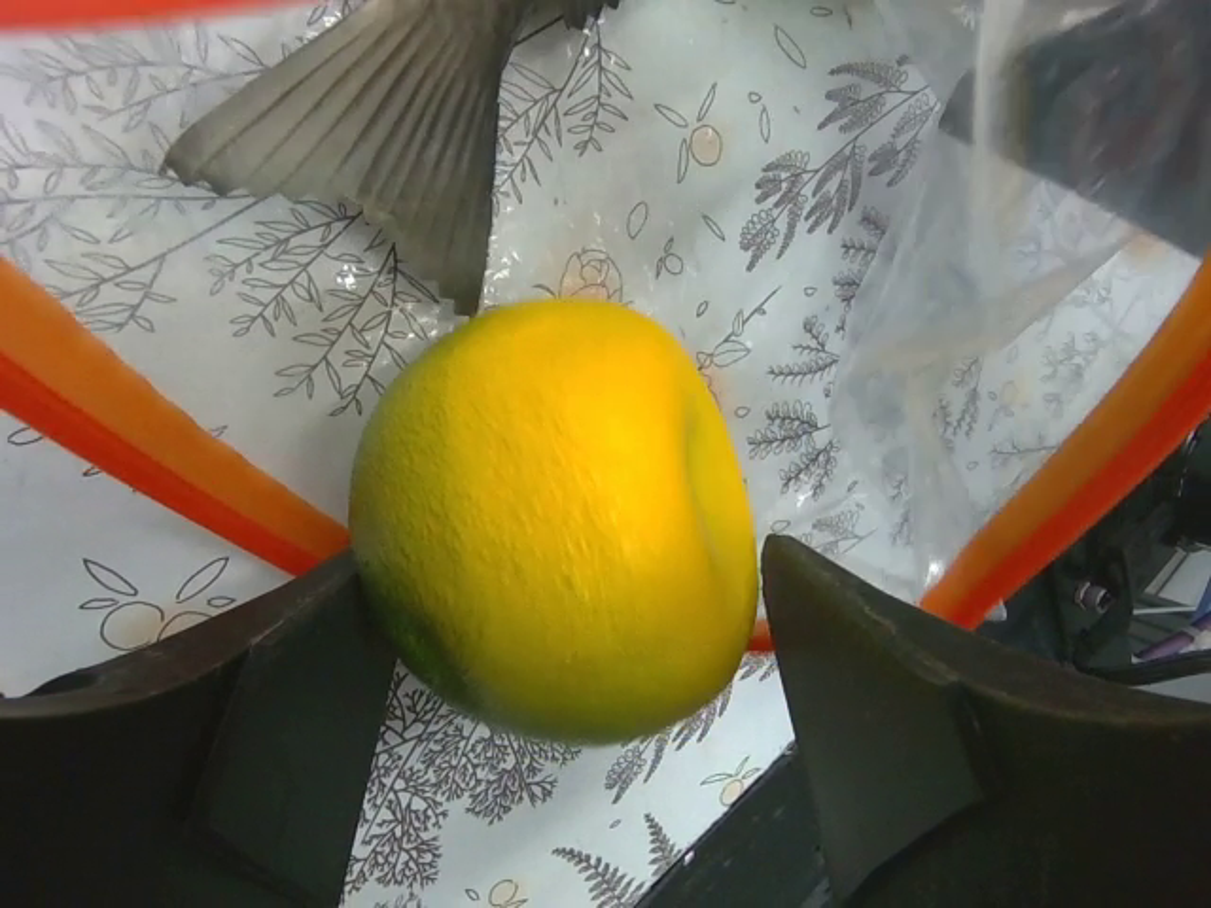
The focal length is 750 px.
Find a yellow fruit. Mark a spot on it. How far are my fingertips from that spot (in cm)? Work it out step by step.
Where the fingertips would meet: at (583, 550), depth ≈ 14.9 cm
Yellow fruit: at (559, 511), depth ≈ 10.4 cm
Forward = object depth - fingertip depth = 10.4 - 14.9 = -4.5 cm
Right of the fingertips ≈ -0.3 cm
Down from the fingertips ≈ -1.1 cm
Straight-line distance = √(forward² + right² + down²) = √((-4.5)² + (-0.3)² + (-1.1)²) = 4.6 cm
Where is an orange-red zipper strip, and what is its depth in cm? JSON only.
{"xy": [142, 464], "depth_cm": 12.2}
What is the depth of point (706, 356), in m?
0.182
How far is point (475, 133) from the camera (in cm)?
14.4
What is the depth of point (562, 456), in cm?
10.5
